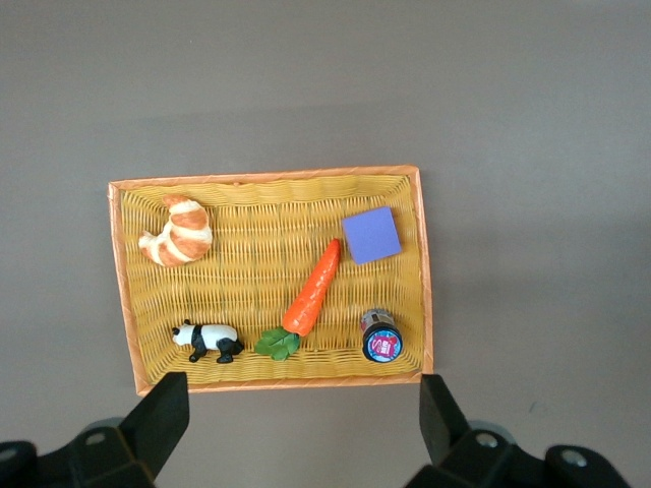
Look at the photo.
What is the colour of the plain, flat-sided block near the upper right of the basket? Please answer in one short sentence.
The block is bluish purple.
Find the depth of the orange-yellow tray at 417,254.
51 cm
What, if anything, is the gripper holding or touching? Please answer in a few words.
Nothing at all.
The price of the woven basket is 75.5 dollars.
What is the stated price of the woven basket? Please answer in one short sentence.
The stated price of the woven basket is 75.5 dollars.
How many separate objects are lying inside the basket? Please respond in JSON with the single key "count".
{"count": 5}
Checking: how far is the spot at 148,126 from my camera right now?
55 cm
